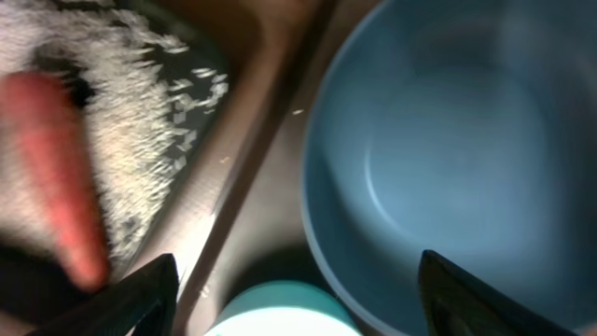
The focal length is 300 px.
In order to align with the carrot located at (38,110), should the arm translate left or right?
left

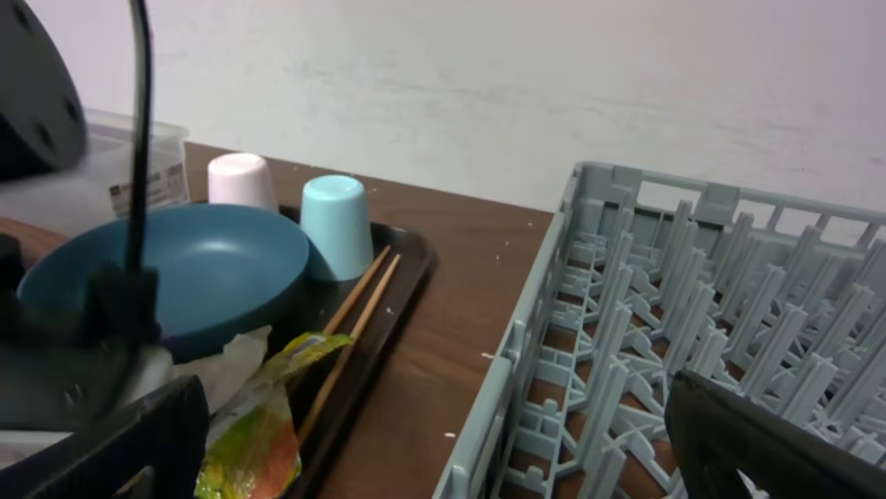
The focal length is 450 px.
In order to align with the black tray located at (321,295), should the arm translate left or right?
left

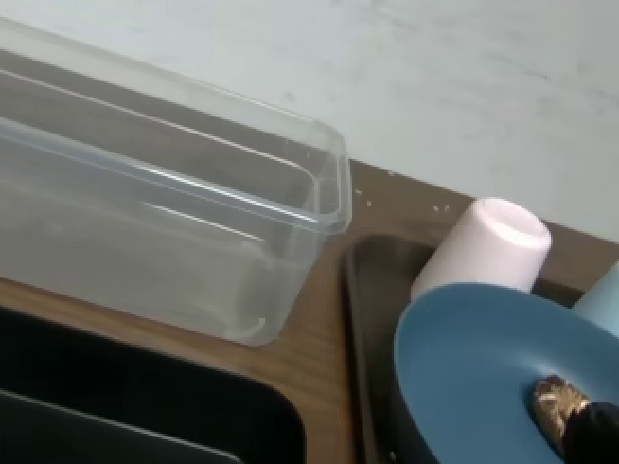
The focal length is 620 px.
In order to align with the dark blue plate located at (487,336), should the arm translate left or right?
right

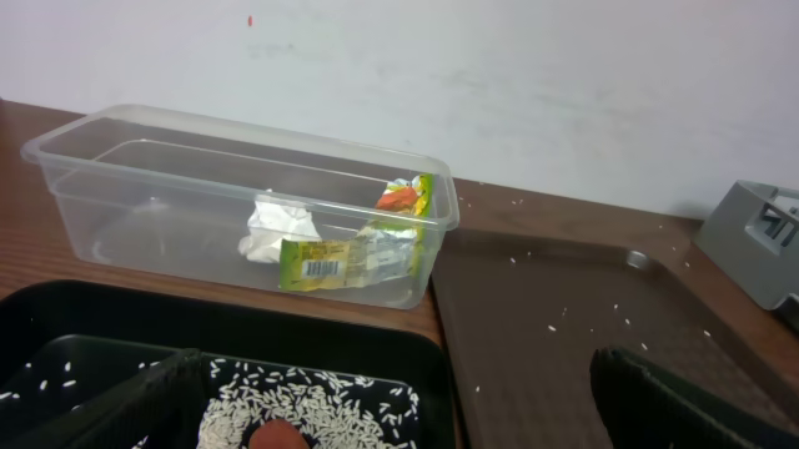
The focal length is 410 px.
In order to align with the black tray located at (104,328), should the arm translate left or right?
left

